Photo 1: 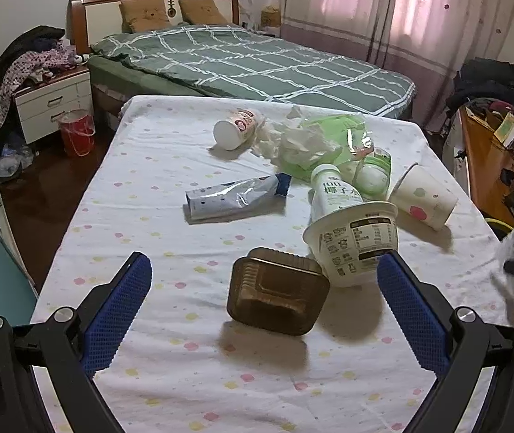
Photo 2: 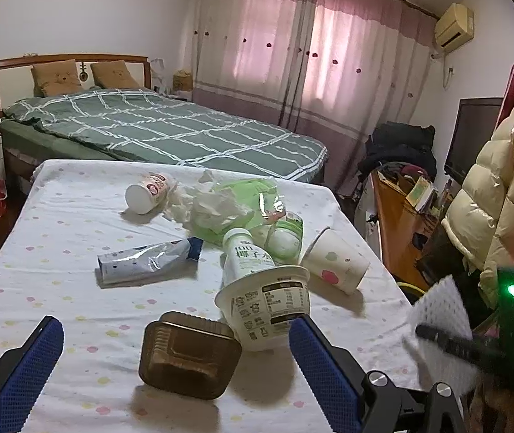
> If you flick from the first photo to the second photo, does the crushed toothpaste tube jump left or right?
left
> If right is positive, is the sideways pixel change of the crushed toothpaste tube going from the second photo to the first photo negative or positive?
positive
